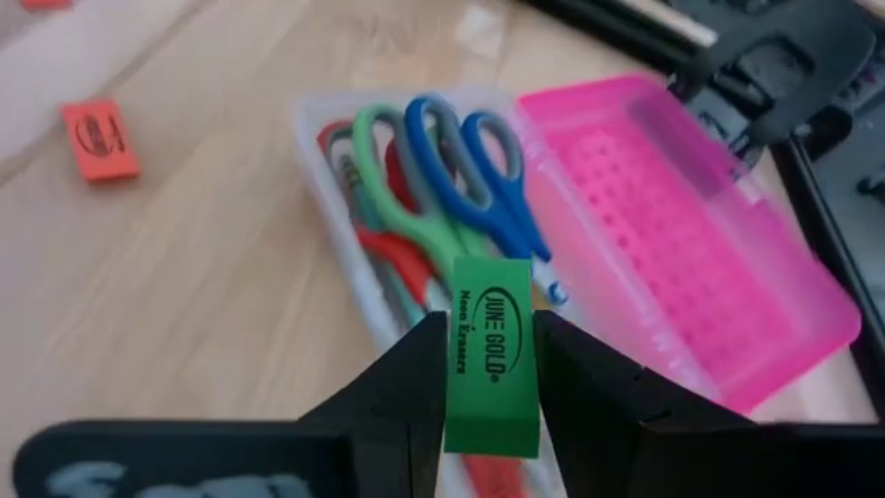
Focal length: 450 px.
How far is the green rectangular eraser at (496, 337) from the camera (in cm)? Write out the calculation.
Physical size ≈ 4.6 cm
Endpoints: (491, 455), (500, 259)
Size in the image = √((500 − 491)² + (455 − 259)²) = 196 px
Distance from the camera = focal length × physical size ÷ size in the image = 450 × 4.6 ÷ 196 = 10.6 cm
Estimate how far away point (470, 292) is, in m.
0.11
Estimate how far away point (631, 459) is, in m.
0.06
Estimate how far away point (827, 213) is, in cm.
37.4
